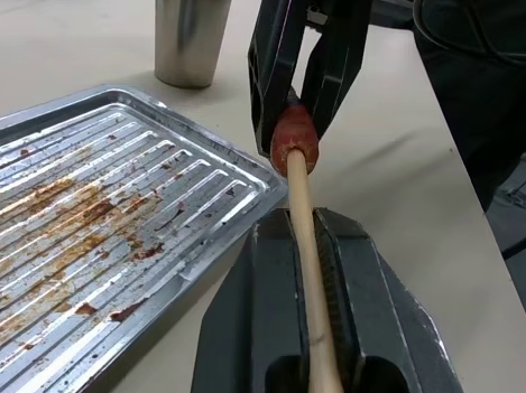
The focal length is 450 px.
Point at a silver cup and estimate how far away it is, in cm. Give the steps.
Position in the image: (191, 20)
Edges: (155, 21), (227, 21)
Span in the image = 227 - 155 = 72 px
True span ≈ 5.5 cm
Distance = focal length × true span / span in the image = 450 × 5.5 / 72 = 34.4 cm
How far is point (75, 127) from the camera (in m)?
0.26
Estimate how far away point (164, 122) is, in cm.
28.8
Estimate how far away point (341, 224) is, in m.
0.09
